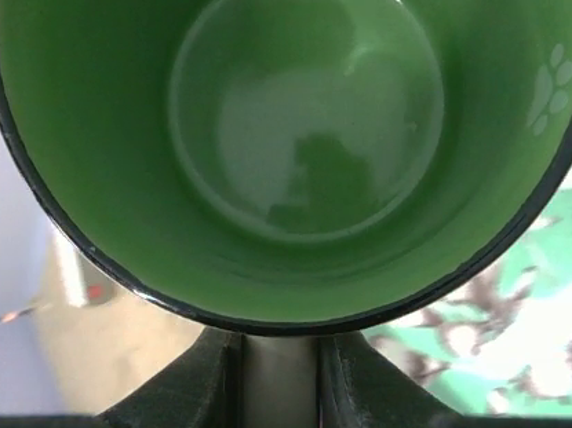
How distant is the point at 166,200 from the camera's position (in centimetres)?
13.4

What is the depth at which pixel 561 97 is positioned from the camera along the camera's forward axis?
0.095 meters

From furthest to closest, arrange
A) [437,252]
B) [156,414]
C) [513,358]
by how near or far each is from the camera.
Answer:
1. [513,358]
2. [437,252]
3. [156,414]

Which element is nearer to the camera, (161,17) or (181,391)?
(181,391)

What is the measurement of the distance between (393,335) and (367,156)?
180 mm

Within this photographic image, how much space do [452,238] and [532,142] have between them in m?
0.021

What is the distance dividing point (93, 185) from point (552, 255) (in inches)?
7.04

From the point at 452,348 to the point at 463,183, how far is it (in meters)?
0.173

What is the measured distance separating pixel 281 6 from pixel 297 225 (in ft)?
0.171

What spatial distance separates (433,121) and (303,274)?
0.160 ft

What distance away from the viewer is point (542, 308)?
23.3 cm

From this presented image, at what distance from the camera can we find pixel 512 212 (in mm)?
90

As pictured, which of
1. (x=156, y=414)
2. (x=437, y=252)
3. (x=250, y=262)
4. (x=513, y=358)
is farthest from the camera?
(x=513, y=358)

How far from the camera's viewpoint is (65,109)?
11.4cm

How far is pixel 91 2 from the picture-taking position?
0.387ft

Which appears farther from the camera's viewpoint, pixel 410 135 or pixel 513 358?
pixel 513 358

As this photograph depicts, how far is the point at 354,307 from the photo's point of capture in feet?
0.310

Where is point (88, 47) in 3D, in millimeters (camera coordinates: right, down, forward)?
(-39, -33, 120)

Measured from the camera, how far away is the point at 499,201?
98 millimetres

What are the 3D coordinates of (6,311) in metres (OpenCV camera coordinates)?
(-0.477, 0.167, 1.010)

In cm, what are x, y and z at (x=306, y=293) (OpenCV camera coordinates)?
(0.4, 1.5, 10.9)

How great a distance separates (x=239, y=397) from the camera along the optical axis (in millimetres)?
90

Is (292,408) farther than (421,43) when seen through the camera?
No
